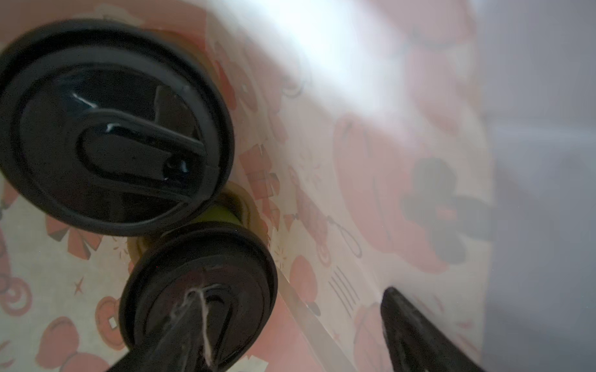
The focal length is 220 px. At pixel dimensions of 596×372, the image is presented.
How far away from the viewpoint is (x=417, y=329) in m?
0.07

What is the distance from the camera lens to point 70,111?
0.07 m

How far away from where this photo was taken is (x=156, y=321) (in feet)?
0.40

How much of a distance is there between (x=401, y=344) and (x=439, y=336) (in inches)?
0.89

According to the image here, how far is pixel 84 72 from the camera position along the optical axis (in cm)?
6.7

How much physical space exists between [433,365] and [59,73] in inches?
5.55

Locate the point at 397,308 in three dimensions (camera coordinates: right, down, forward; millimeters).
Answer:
(38, 44, 88)

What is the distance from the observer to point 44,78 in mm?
64

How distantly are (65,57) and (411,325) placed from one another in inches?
5.43

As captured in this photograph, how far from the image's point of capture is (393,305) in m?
0.09

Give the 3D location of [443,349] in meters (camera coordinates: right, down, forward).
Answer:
(0.041, 0.043, 0.065)

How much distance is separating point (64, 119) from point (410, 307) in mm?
135

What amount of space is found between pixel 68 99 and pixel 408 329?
0.14 meters

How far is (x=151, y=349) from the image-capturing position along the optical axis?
66mm

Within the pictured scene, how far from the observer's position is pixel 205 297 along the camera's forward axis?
0.408ft

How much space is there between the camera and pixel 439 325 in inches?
3.81

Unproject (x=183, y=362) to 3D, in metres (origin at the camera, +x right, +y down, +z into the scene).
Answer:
(-0.042, 0.061, 0.081)
